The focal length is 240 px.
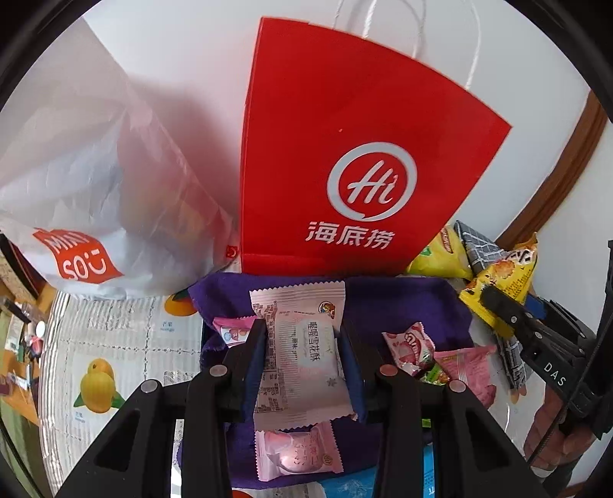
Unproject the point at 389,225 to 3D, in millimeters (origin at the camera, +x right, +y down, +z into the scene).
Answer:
(90, -42, 230)

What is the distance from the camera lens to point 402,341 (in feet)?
0.82

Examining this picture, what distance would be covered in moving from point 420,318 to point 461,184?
190 millimetres

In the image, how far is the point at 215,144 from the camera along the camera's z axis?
9.11 inches

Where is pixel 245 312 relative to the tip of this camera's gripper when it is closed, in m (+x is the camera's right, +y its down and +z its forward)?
(-0.062, 0.016, 0.119)

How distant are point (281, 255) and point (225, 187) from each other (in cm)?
12.0

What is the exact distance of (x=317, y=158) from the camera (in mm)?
166

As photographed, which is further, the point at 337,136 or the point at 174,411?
the point at 337,136

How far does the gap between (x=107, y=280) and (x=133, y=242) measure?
2.87 inches

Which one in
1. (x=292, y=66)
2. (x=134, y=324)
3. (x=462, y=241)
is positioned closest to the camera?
(x=292, y=66)

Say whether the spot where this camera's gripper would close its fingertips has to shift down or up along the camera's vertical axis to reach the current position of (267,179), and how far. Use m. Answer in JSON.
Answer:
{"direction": "up", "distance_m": 0.103}

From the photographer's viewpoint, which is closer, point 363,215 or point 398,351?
point 363,215

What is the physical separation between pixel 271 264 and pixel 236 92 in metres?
0.19

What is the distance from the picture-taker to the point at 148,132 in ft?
0.42

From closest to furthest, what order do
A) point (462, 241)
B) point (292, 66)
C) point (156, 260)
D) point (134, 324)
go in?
point (292, 66)
point (156, 260)
point (134, 324)
point (462, 241)

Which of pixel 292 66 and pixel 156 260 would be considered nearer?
pixel 292 66

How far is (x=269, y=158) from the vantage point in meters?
0.16

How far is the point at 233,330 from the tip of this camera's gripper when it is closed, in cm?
8.3

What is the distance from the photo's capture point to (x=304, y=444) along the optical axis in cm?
15.1

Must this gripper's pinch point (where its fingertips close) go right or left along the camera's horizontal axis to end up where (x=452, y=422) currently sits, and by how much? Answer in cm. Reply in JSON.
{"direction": "right", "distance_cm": 4.5}

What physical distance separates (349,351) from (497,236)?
68.6cm

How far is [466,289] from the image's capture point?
16.1 centimetres

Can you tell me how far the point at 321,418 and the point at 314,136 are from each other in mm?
172

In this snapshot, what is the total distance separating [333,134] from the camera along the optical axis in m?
0.15

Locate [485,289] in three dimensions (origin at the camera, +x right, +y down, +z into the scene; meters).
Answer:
(0.148, 0.018, 0.147)

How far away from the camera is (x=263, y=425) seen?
92 millimetres

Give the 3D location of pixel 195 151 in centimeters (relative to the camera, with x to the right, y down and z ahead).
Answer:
(-12.5, -13.3, 23.1)
